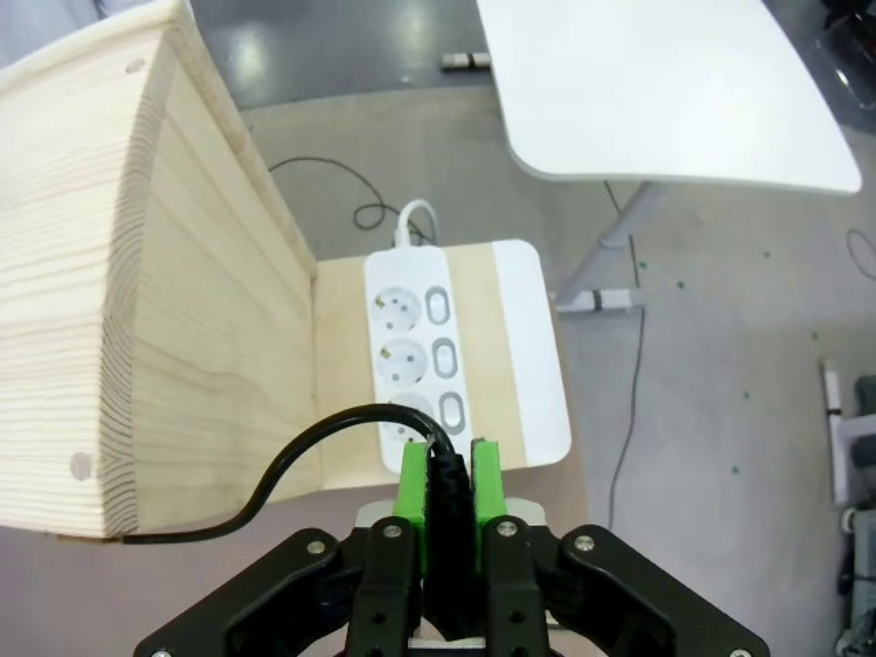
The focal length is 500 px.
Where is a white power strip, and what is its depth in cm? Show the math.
Pixel: (418, 370)
Endpoints: (372, 361), (461, 349)
Apparent size = sqrt((461 - 372)^2 + (361 - 349)^2) = 90 px
True size ≈ 6.7 cm
Depth = focal length * true size / apparent size = 500 * 6.7 / 90 = 37.2 cm
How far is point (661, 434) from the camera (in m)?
1.332
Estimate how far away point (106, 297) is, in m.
0.119
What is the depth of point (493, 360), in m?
0.409
